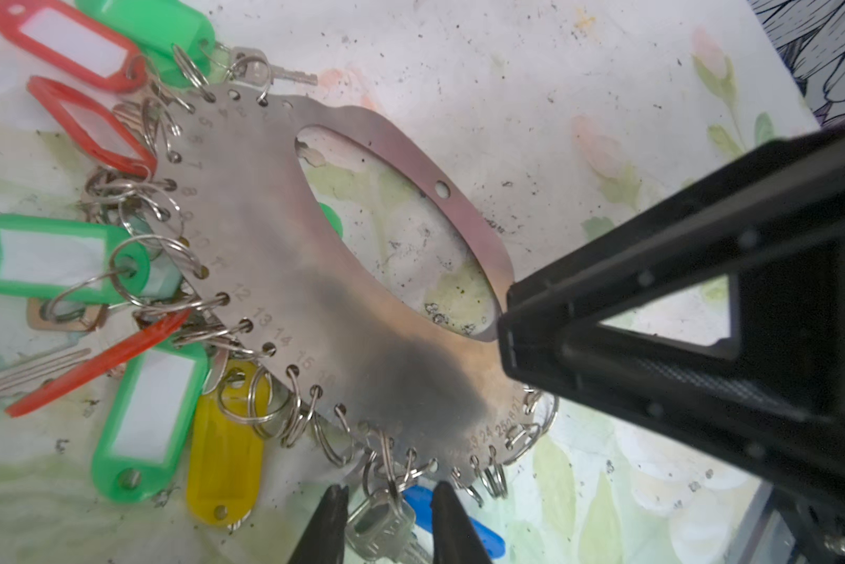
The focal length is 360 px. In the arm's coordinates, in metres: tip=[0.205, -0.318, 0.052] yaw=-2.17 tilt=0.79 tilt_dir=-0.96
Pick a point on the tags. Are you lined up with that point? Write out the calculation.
Tags: pixel (86, 377)
Going straight down, the gripper lands at: (357, 485)
Error right in the image: about -0.085 m
Error up in the image: about 0.034 m
Image right, in the arm's axes = (cos(yaw), sin(yaw)) = (cos(-2.17), sin(-2.17)) = (-0.564, -0.826)
Image up, in the arm's axes = (-sin(yaw), cos(yaw)) = (0.826, -0.564)
Move = error right * image right + error up * image up = -0.085 * (-0.564, -0.826) + 0.034 * (0.826, -0.564) = (0.076, 0.051) m
New position = tip + move = (0.205, -0.318) + (0.076, 0.051) = (0.281, -0.267) m
Length of the move = sqrt(0.076^2 + 0.051^2) = 0.092 m
Lined up (within 0.02 m)? 0.092 >= 0.02, so no
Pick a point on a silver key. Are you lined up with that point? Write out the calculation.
Silver key: pixel (378, 525)
Going straight down, the gripper lands at: (357, 485)
Error right in the image: about 0.007 m
Error up in the image: about -0.012 m
Image right, in the arm's axes = (cos(yaw), sin(yaw)) = (cos(-2.17), sin(-2.17)) = (-0.564, -0.826)
Image up, in the arm's axes = (-sin(yaw), cos(yaw)) = (0.826, -0.564)
Move = error right * image right + error up * image up = 0.007 * (-0.564, -0.826) + (-0.012) * (0.826, -0.564) = (-0.014, 0.001) m
New position = tip + move = (0.205, -0.318) + (-0.014, 0.001) = (0.191, -0.317) m
Length of the move = sqrt((-0.014)^2 + 0.001^2) = 0.014 m
Lined up (within 0.02 m)? 0.014 < 0.02, so yes
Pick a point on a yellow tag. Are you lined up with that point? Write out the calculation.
Yellow tag: pixel (226, 454)
Going straight down, the gripper lands at: (357, 485)
Error right in the image: about -0.043 m
Error up in the image: about 0.011 m
Image right, in the arm's axes = (cos(yaw), sin(yaw)) = (cos(-2.17), sin(-2.17)) = (-0.564, -0.826)
Image up, in the arm's axes = (-sin(yaw), cos(yaw)) = (0.826, -0.564)
Move = error right * image right + error up * image up = -0.043 * (-0.564, -0.826) + 0.011 * (0.826, -0.564) = (0.033, 0.029) m
New position = tip + move = (0.205, -0.318) + (0.033, 0.029) = (0.238, -0.289) m
Length of the move = sqrt(0.033^2 + 0.029^2) = 0.044 m
Lined up (within 0.02 m)? 0.044 >= 0.02, so no
